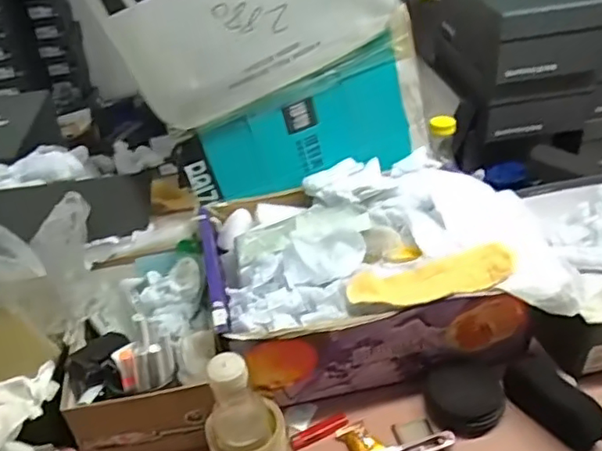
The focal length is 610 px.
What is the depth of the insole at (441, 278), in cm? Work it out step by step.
Opposite edges: (346, 297), (516, 258)
Real span ≈ 21.0 cm
Span in the image = √((516 − 346)² + (297 − 258)²) = 174 px
Distance = focal length × real span ÷ span in the image = 610 × 21.0 ÷ 174 = 73.6 cm
